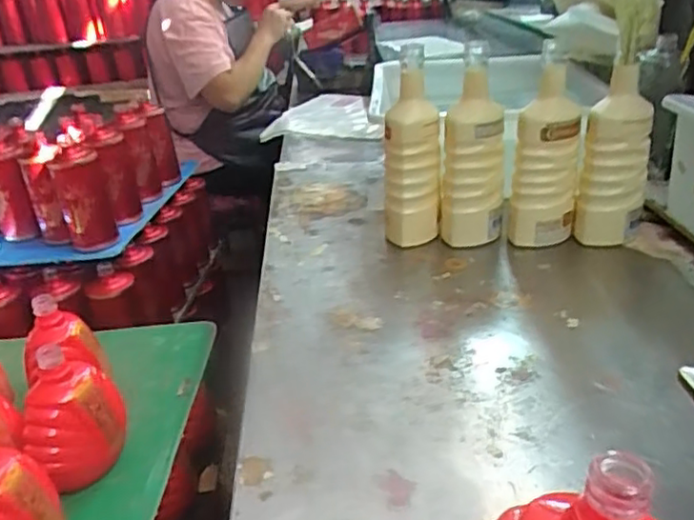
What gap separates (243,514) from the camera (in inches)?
18.90

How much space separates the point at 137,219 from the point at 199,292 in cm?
41.8

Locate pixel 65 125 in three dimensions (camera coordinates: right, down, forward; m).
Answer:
(-0.500, -0.239, 1.136)

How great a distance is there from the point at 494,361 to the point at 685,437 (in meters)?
0.177

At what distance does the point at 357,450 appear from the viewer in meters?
0.535

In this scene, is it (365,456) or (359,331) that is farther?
(359,331)

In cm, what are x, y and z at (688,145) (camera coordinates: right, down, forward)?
(42.2, -14.2, 79.1)

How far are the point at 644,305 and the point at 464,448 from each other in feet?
1.074

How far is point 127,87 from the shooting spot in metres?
1.792

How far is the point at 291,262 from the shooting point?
0.876 metres

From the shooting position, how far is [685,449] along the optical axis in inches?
20.44

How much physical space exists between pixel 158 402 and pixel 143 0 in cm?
82.7

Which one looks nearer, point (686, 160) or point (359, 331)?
point (359, 331)

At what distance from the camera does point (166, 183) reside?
54.85 inches

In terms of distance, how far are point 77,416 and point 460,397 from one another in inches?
17.24

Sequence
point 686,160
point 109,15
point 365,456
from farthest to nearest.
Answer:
point 109,15 → point 686,160 → point 365,456

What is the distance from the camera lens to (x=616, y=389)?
58.3 centimetres

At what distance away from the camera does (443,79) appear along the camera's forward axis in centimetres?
105.2

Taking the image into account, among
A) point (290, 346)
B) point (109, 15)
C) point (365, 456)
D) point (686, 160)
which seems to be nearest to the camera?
point (365, 456)

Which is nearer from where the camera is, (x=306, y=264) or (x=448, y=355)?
(x=448, y=355)

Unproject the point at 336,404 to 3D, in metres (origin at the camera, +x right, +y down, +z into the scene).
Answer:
(-0.010, 0.133, 0.590)

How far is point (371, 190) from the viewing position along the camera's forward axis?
114.7 cm

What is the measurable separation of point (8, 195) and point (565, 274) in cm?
95.8
